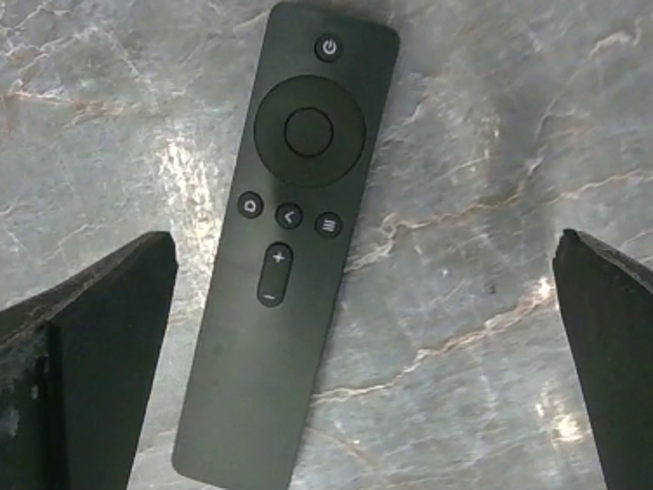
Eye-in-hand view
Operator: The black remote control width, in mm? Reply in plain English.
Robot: Something like 37 mm.
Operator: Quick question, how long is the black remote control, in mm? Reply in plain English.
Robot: I'd guess 149 mm.
